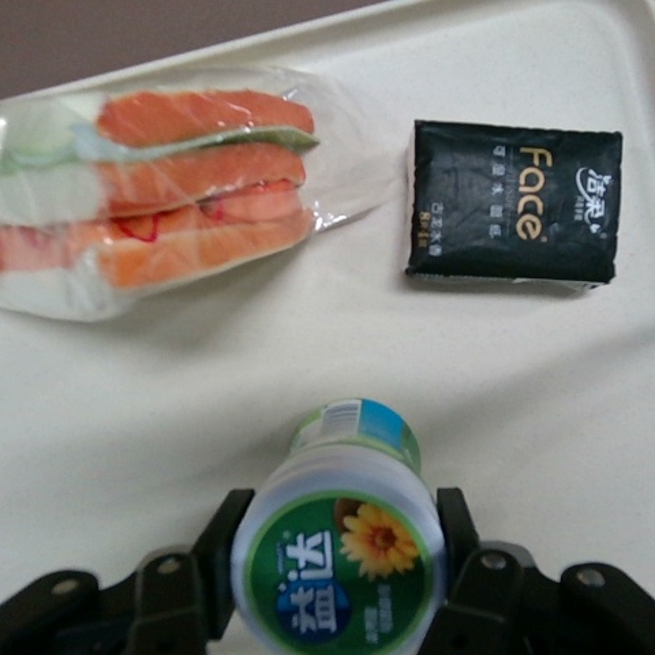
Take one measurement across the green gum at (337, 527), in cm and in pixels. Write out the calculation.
Actual size: about 4.7 cm
Edges: (239, 527), (438, 527)
Size in pixels = 438 - 239 = 199 px
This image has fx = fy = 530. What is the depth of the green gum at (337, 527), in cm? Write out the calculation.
Depth = focal length * actual size / size in pixels = 530 * 4.7 / 199 = 12.5 cm
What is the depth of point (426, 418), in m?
0.210
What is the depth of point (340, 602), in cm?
12.6
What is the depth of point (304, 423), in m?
0.194
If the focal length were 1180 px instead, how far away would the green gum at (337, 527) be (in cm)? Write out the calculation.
Depth = focal length * actual size / size in pixels = 1180 * 4.7 / 199 = 27.9 cm
